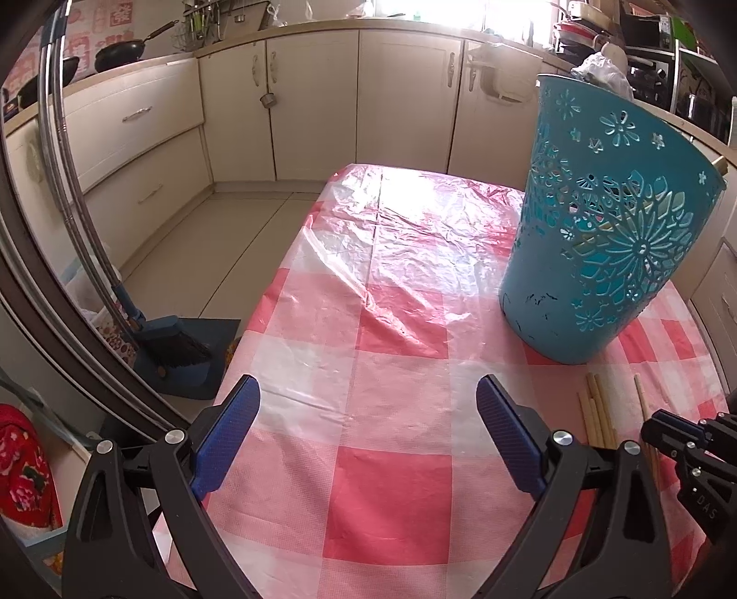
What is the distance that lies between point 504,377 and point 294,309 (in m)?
0.14

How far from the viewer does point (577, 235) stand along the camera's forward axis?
0.349ft

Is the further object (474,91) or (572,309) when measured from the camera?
(474,91)

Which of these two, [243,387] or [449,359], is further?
[449,359]

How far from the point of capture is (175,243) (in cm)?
95.0

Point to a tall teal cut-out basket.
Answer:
(612,230)

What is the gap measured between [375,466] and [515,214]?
304 mm

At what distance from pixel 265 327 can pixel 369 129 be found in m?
1.03

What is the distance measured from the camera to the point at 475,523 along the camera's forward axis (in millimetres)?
91

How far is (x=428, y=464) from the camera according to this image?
0.375ft

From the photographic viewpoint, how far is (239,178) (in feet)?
3.84

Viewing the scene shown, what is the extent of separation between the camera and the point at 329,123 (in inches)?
37.20

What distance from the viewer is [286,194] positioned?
1203mm

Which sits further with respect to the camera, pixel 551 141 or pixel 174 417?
pixel 174 417

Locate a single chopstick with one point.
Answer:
[640, 396]

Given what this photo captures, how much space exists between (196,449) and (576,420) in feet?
0.62

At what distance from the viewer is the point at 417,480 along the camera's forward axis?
0.11 m

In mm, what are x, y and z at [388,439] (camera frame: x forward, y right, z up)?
(123, 10, -66)

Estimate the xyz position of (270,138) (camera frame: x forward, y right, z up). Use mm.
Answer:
(1011, -407, 680)
